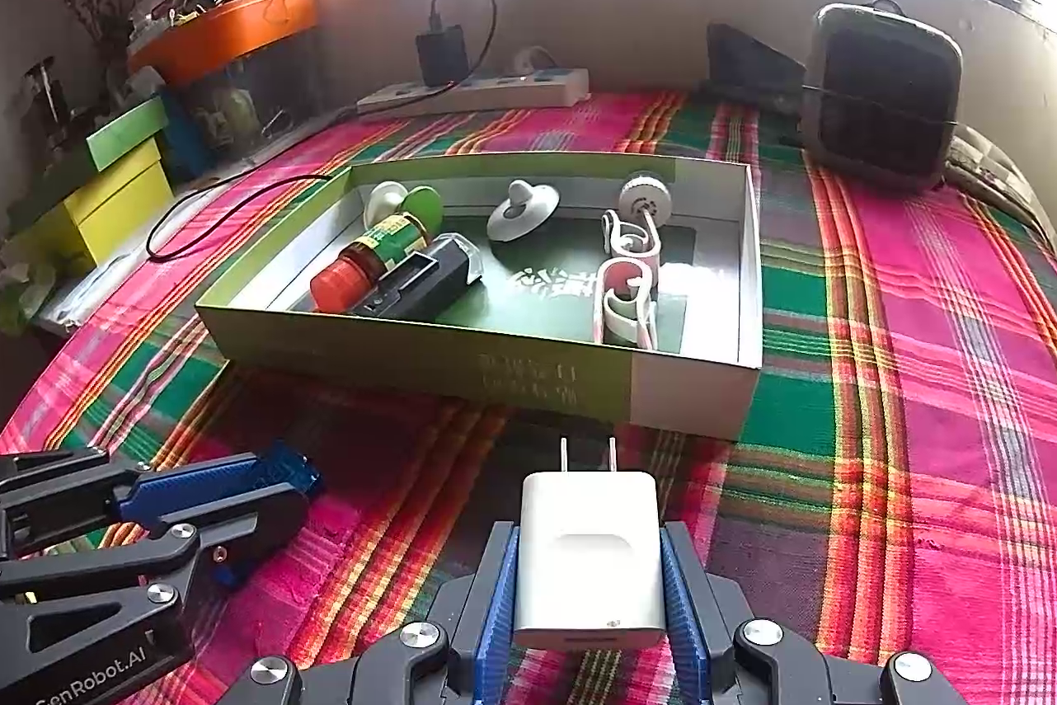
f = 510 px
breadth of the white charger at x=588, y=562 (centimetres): 3.1
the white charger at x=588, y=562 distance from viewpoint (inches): 4.2
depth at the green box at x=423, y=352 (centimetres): 16.6
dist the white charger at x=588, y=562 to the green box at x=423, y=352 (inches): 3.8
